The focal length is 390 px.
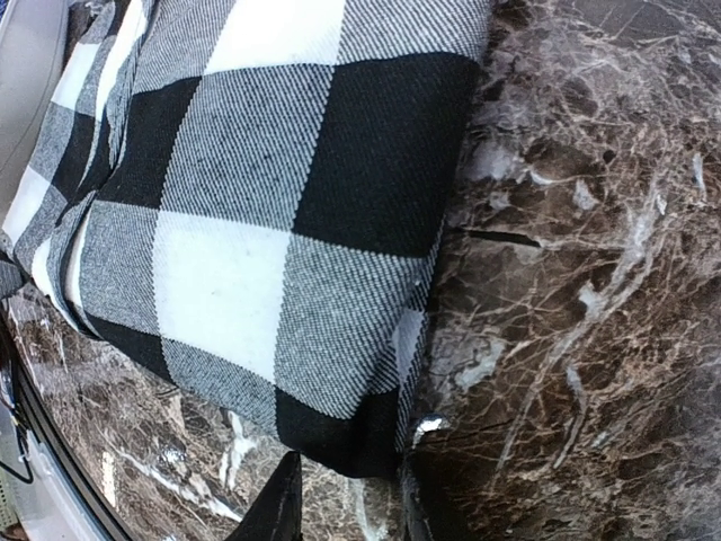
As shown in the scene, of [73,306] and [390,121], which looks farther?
[73,306]

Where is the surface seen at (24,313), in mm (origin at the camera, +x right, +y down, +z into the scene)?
(-327, 43, 290)

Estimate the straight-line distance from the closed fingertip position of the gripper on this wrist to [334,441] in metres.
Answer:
0.017

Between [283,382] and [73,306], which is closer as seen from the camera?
[283,382]

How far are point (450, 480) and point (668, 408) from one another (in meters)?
0.059

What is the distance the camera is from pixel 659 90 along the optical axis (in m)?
0.064

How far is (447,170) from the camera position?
0.228 ft

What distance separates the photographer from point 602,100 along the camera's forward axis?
0.072 metres

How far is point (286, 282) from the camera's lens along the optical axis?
0.264 feet

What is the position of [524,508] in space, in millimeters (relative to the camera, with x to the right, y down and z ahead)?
(45, 61, 80)

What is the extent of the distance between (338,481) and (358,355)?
0.187 feet

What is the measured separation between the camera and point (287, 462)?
0.275 feet

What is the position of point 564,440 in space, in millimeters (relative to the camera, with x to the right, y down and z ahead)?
(51, 40, 76)

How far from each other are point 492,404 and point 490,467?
0.057ft

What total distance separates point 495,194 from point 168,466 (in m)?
0.177

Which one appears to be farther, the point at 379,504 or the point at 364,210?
the point at 379,504

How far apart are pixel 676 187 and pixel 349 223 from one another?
0.246 ft

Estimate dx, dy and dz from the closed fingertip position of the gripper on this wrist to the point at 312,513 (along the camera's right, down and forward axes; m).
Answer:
(-0.013, 0.029, 0.018)

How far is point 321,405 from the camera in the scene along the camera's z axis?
0.081 metres

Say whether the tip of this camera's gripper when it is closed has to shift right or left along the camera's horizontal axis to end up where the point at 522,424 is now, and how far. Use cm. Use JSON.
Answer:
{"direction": "right", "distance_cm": 4.1}

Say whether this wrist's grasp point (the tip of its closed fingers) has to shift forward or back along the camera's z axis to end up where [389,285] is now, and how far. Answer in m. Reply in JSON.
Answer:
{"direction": "back", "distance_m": 0.022}

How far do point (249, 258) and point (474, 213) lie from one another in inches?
2.11

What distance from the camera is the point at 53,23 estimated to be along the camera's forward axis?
9.63 inches

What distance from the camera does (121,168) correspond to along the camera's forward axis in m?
0.104

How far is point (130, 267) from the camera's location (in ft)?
0.318
